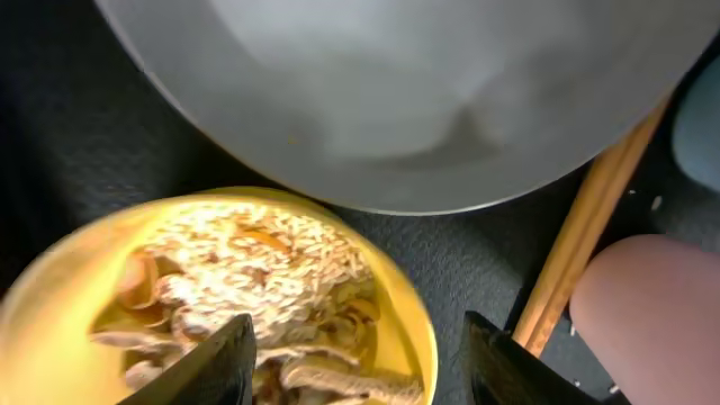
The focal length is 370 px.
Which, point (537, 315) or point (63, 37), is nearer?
point (63, 37)

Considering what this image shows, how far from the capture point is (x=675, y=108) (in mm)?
142

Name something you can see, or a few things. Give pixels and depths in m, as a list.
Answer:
- beige-brown food scraps [259,270]: 0.133 m
- yellow bowl [214,280]: 0.133 m

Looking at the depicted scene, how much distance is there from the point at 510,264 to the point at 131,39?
158 mm

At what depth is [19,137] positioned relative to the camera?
4.73 inches

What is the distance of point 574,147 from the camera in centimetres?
12.7

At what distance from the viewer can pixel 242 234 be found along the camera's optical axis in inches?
5.14

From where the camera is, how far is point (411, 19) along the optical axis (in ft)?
0.395

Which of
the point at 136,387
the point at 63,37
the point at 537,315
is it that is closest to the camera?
the point at 63,37

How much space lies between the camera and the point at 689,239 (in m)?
0.165

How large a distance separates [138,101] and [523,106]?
135 millimetres

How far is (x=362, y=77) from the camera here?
4.89 inches

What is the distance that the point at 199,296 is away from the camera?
5.25 inches

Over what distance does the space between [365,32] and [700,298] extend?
0.454 feet

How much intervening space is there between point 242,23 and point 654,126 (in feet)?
0.506

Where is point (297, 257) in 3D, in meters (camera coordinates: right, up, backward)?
(-0.023, -0.020, -0.135)

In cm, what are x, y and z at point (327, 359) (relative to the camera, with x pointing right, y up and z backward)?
(-1.2, -5.4, -12.7)

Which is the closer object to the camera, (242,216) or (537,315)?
(242,216)
